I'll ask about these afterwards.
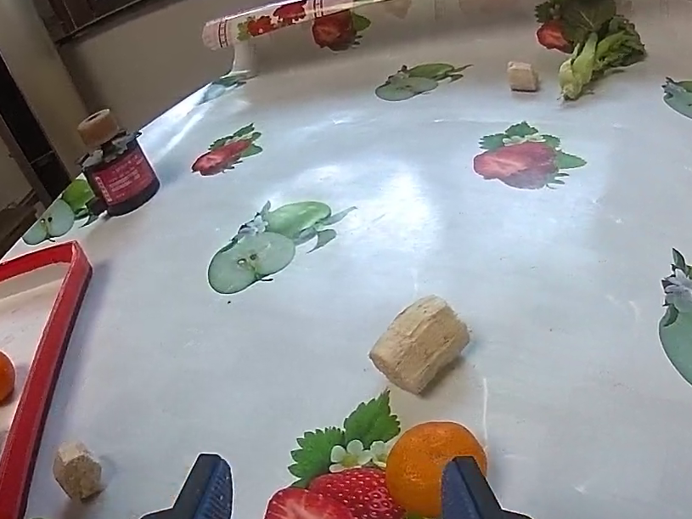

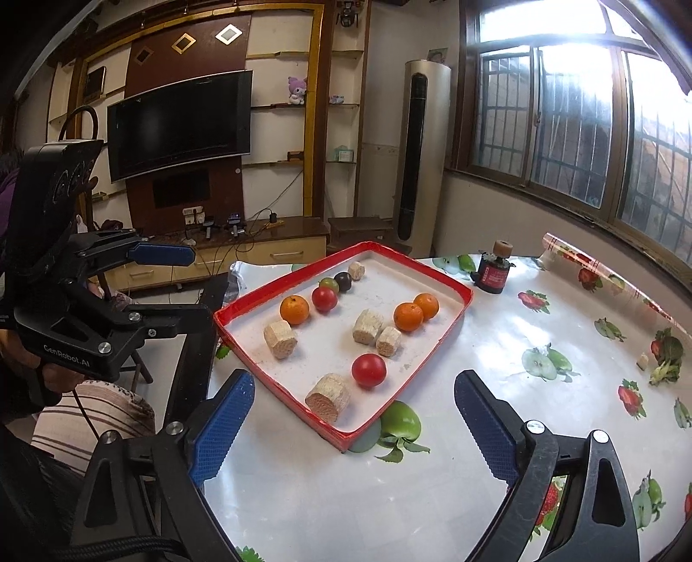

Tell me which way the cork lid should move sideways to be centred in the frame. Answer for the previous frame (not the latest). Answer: Right
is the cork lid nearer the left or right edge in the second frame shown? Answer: Right
